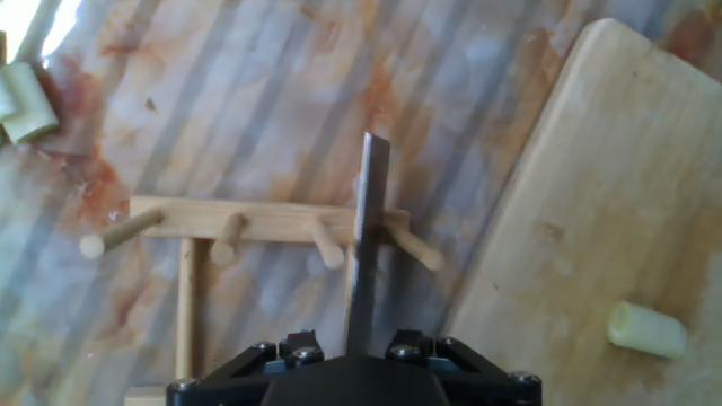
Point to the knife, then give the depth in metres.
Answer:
[361,248], 0.225 metres

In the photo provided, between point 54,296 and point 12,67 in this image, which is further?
point 54,296

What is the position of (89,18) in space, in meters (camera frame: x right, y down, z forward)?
(-0.149, -0.098, 0.278)

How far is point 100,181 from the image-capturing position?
0.938 feet

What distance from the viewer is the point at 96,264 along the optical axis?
11.39 inches

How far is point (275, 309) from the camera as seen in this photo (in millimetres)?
308

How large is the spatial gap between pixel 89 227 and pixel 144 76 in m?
0.090

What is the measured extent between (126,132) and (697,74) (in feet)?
1.134

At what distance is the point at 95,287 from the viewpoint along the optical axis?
290 mm

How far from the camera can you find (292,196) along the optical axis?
0.304m

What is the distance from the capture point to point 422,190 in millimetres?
317

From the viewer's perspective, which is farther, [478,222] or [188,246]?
[478,222]

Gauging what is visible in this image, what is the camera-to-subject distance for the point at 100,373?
0.295 meters

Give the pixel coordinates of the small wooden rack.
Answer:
[260,220]

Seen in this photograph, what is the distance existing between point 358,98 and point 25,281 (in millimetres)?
214

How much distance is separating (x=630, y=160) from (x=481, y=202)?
94mm

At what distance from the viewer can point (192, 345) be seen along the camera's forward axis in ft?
0.972

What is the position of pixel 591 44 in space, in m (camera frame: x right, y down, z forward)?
(0.136, -0.092, 0.307)

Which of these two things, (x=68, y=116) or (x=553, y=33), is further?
(x=553, y=33)
